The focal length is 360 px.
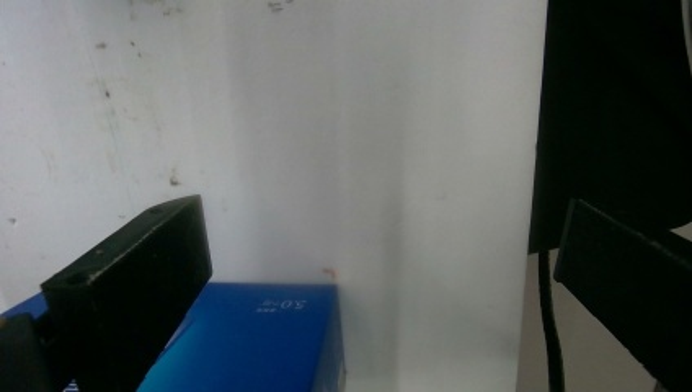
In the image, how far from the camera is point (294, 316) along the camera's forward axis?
0.789 ft

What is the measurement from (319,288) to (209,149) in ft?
0.432

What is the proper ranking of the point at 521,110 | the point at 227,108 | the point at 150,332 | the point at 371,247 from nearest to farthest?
the point at 150,332 → the point at 521,110 → the point at 227,108 → the point at 371,247

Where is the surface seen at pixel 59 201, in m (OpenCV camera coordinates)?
(-0.231, 0.004, 0.283)

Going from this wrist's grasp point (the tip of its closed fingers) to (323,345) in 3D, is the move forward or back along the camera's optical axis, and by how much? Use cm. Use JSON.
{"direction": "forward", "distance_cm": 10.3}

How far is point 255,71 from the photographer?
235 mm

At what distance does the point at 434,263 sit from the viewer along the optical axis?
10.38 inches

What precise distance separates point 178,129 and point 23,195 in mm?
152

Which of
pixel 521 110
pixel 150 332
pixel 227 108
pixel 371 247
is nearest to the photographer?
pixel 150 332

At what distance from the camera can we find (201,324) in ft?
0.782

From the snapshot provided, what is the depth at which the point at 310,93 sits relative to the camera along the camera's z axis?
0.772ft

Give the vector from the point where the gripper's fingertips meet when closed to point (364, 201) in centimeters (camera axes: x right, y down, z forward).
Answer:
(0.4, -0.4, 14.1)

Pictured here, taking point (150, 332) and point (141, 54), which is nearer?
point (150, 332)

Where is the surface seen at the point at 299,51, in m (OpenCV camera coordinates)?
(-0.030, -0.093, 0.228)

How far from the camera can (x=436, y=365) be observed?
292 millimetres

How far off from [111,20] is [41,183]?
0.145 meters

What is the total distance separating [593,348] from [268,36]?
117.2cm

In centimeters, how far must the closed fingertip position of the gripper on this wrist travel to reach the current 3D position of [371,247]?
15.5

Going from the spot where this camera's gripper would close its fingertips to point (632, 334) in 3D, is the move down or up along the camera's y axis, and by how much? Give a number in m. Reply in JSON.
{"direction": "down", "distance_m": 0.020}

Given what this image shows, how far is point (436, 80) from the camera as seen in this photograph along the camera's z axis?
224mm

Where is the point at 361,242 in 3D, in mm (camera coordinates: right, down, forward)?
(11, 34, 265)

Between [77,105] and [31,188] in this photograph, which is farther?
[31,188]

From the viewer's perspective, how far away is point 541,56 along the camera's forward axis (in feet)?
0.701

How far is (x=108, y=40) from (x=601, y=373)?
1315 mm

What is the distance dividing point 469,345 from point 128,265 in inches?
11.02

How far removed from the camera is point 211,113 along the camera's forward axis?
0.247 metres

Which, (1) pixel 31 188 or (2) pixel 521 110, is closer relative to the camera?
(2) pixel 521 110
